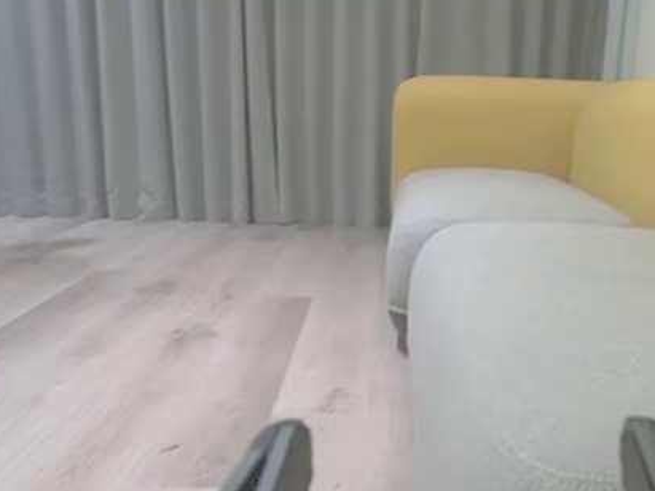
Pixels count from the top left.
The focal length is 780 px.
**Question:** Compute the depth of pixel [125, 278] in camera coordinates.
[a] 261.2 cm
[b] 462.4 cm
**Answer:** a

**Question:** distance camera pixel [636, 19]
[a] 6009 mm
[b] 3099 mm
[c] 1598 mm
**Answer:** b

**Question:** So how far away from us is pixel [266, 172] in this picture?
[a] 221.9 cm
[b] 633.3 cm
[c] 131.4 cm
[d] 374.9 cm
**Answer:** d

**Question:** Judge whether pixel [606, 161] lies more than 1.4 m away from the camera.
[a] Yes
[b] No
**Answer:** a

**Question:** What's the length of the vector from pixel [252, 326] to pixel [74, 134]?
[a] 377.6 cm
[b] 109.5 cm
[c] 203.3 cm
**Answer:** c

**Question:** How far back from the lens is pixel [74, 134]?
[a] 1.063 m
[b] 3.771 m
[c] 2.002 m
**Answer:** b

